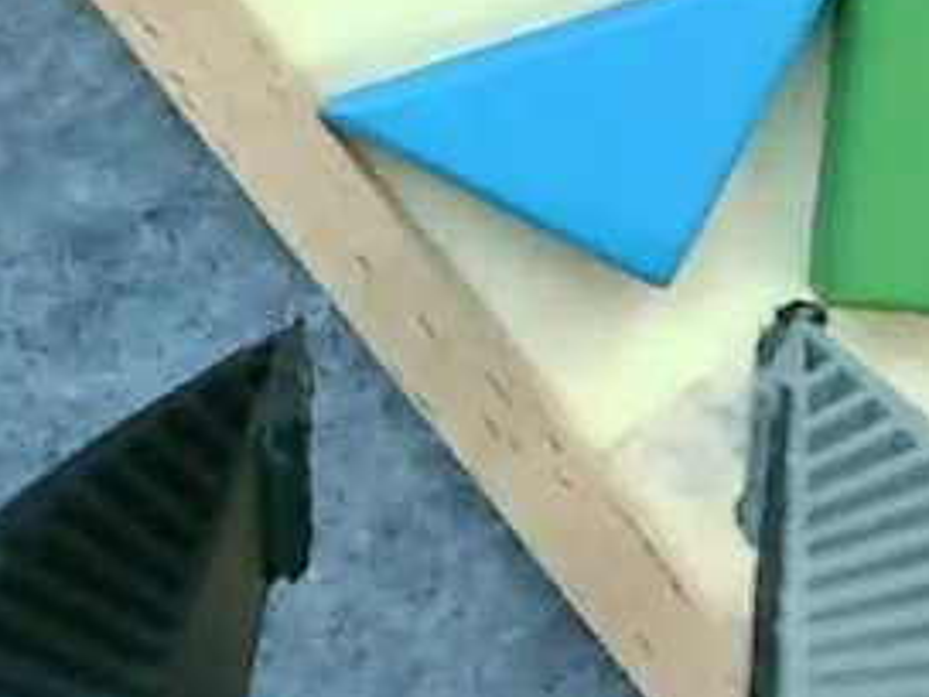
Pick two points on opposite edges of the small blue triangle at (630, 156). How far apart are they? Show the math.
Physical size ~ 2.4 cm
Edge pixels: (584, 15), (670, 278)
Size in pixels = sqrt((670 - 584)**2 + (278 - 15)**2) = 277 px
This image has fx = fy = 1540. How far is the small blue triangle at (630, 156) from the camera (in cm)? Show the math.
Depth = focal length * physical size / size in pixels = 1540 * 2.4 / 277 = 13.3 cm
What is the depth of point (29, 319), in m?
0.148
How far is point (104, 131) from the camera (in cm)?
14.4
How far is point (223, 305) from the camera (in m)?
0.146
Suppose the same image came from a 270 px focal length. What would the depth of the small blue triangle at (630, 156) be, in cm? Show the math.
Depth = focal length * physical size / size in pixels = 270 * 2.4 / 277 = 2.3 cm
